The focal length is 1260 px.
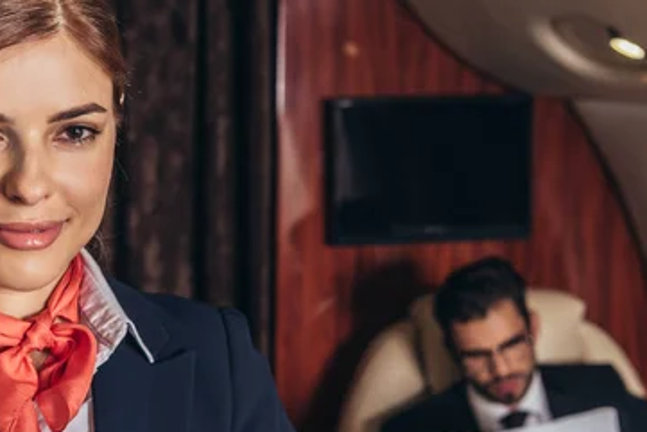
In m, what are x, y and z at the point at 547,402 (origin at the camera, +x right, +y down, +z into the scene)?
(0.50, 0.42, 2.83)

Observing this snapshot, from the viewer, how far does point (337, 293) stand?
3228 mm

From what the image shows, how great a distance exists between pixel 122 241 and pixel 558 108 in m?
1.23

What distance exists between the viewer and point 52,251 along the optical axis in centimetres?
110

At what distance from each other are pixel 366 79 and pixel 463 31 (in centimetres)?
27

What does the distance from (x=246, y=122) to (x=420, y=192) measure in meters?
0.50

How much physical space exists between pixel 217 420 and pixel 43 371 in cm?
17

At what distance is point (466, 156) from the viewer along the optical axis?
332 centimetres

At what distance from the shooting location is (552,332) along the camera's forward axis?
10.1 feet

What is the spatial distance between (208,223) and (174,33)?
18.6 inches

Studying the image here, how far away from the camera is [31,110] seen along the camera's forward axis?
1.05 metres

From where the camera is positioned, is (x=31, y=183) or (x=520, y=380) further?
(x=520, y=380)

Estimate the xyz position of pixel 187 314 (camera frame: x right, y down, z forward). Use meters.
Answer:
(-0.14, 0.10, 1.28)

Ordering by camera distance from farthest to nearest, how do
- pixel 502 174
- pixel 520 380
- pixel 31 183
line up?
pixel 502 174, pixel 520 380, pixel 31 183

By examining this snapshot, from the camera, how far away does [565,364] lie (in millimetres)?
2965

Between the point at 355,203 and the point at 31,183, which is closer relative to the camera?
the point at 31,183

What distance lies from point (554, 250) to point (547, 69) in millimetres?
618

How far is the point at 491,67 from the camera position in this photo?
10.7ft

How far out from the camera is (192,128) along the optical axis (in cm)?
311

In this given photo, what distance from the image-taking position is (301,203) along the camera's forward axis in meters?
3.17

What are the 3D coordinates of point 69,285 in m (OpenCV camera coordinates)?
(-0.25, 0.07, 1.20)

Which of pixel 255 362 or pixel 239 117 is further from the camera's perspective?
pixel 239 117

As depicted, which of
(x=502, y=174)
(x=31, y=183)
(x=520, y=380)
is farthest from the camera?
(x=502, y=174)
